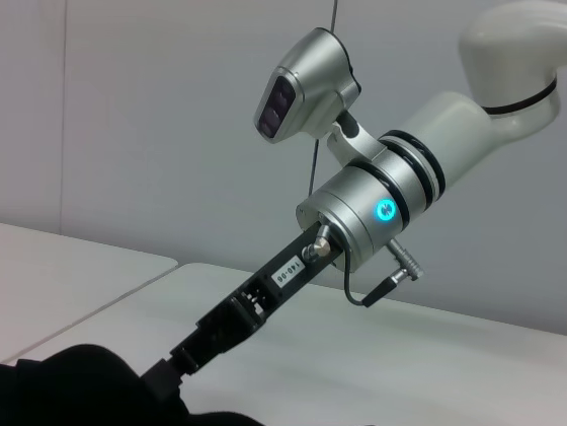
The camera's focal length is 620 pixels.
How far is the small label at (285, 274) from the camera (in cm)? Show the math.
Physical size ≈ 2.4 cm
Edges: (275, 283), (300, 261)
Size in the image = √((300 - 275)² + (283 - 261)²) = 33 px
Distance = focal length · physical size / size in the image = 620 · 2.4 / 33 = 45.1 cm
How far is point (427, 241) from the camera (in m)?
0.805
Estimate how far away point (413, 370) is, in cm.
60.3
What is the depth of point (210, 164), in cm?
85.8
